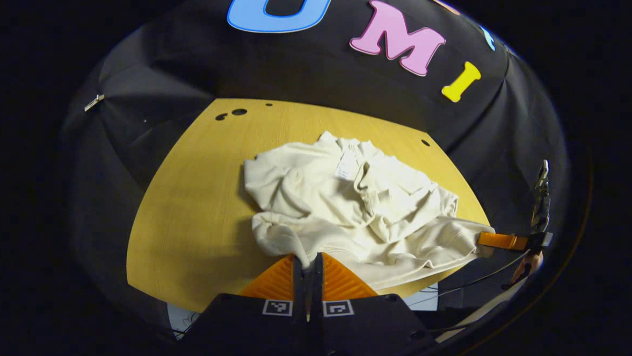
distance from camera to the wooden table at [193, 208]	26.4 cm.
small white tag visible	1.
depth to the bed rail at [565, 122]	Not found.
